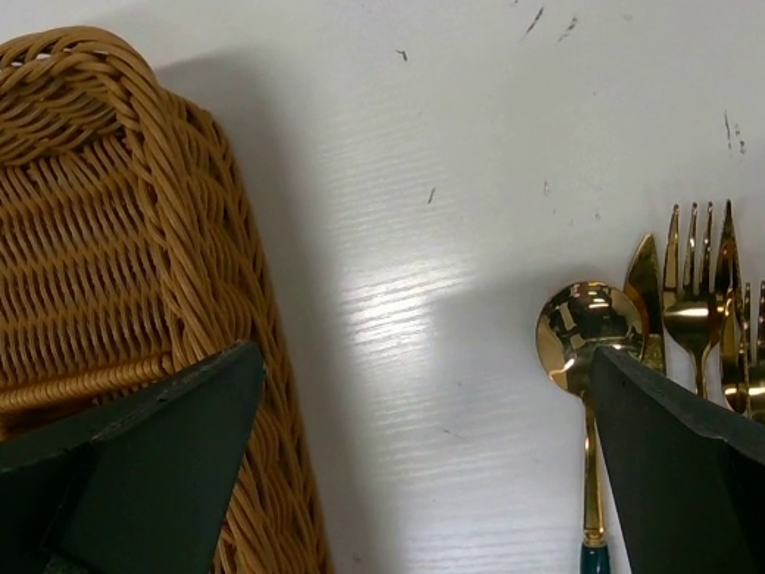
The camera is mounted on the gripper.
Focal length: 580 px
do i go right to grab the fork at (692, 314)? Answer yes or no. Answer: Yes
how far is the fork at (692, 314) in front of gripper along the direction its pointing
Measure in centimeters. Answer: The approach depth from the fingertips to the fork at (692, 314) is about 4.9 cm.
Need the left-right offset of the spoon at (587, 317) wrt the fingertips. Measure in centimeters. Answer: Centering the tool tip on the spoon at (587, 317) calls for a sideways translation of 5.4 cm right.
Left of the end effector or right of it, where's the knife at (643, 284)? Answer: To grasp the knife at (643, 284), the jaws have to slide right.
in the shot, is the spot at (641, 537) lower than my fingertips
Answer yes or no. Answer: Yes.
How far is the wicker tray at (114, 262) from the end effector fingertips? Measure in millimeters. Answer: The wicker tray at (114, 262) sits 187 mm from the gripper's fingertips.
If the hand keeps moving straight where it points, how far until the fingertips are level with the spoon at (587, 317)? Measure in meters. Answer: Along the tool axis, the spoon at (587, 317) sits beyond the tool tip by 0.038 m.
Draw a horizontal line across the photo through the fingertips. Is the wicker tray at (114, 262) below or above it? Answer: The wicker tray at (114, 262) appears above the fingertips in the photo.
